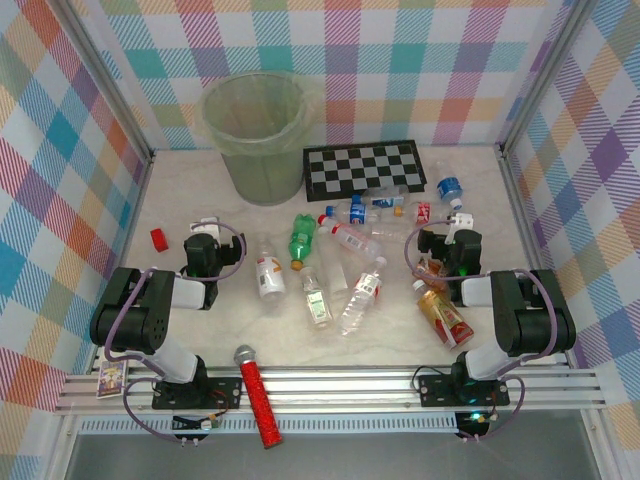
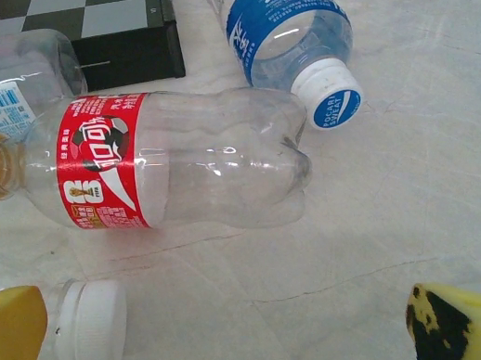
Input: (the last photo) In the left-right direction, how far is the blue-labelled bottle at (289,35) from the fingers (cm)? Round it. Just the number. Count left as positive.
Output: -3
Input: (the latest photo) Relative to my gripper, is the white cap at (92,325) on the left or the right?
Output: left
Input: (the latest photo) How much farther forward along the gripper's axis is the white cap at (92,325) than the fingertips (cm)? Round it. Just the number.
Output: 2
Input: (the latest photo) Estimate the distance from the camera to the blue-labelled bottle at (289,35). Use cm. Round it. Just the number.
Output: 19
